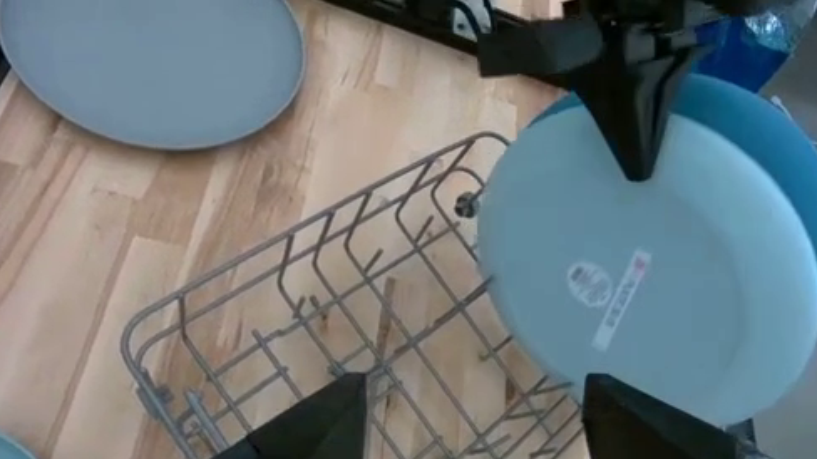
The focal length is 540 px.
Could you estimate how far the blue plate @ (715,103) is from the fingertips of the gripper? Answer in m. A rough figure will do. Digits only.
0.31
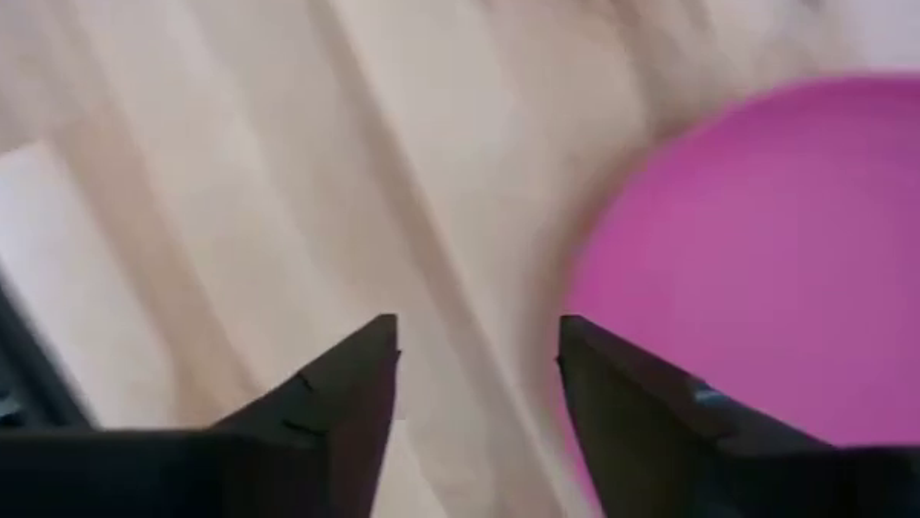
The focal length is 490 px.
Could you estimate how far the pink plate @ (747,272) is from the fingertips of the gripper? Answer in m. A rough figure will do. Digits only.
0.14
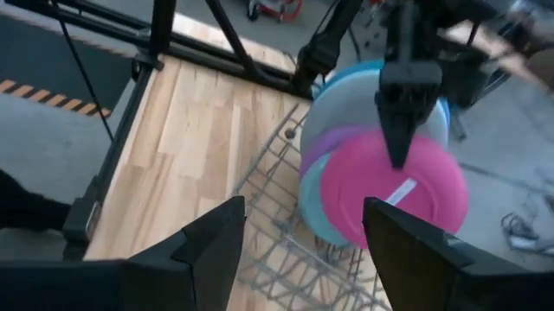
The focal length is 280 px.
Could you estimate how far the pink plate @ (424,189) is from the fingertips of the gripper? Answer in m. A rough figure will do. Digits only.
0.28
